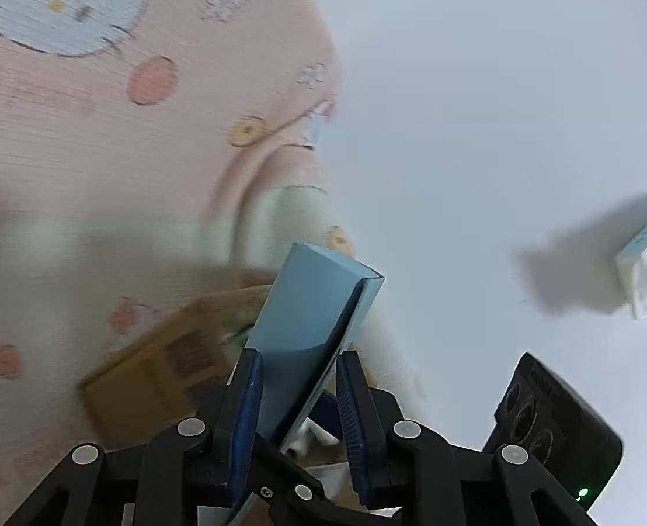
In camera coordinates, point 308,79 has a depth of 22 in.
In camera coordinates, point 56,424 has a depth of 9 in.
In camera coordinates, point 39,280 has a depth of 11 in.
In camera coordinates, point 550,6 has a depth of 20 in.
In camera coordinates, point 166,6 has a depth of 11 in.
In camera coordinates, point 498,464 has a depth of 3 in.
